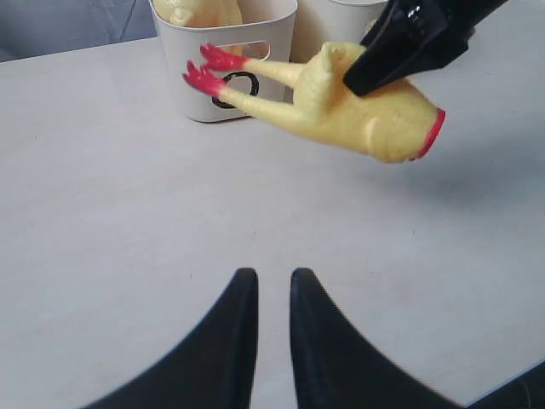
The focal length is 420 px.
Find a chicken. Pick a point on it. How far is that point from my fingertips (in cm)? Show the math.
Where the fingertips would meet: at (277, 297), depth ≈ 12.0 cm
Chicken: at (392, 125), depth ≈ 30.7 cm
Forward = object depth − fingertip depth = 30.7 − 12.0 = 18.7 cm
Right of the fingertips ≈ 8.7 cm
Down from the fingertips ≈ -7.5 cm
Straight-line distance = √(forward² + right² + down²) = √(18.7² + 8.7² + (-7.5)²) = 21.9 cm
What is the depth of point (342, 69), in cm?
29.8
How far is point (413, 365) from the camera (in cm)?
37.1
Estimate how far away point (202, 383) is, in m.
0.065
